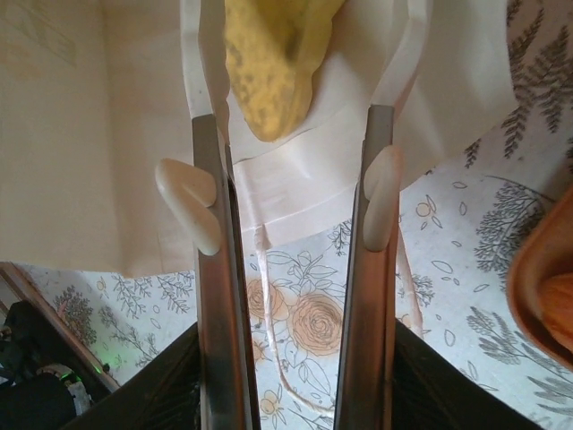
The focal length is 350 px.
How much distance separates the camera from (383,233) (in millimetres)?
76

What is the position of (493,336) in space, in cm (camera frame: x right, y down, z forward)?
(10.6, 6.0, 17.7)

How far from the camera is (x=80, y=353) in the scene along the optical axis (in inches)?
11.93

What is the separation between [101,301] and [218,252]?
260 mm

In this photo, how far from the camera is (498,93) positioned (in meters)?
0.17

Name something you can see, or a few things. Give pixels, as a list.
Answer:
- loose cord handle (277, 358)

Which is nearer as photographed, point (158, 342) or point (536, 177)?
point (536, 177)

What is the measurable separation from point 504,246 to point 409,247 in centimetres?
4.5

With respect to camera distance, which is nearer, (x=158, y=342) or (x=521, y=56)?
(x=521, y=56)

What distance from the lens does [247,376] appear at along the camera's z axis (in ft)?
0.25

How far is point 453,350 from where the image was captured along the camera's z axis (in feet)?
0.61

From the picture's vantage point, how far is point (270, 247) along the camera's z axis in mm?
222

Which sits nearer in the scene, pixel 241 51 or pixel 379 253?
pixel 379 253

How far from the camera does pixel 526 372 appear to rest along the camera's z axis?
0.17m

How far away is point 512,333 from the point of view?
174mm

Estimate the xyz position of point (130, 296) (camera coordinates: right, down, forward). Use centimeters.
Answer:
(-12.6, 6.3, 27.8)
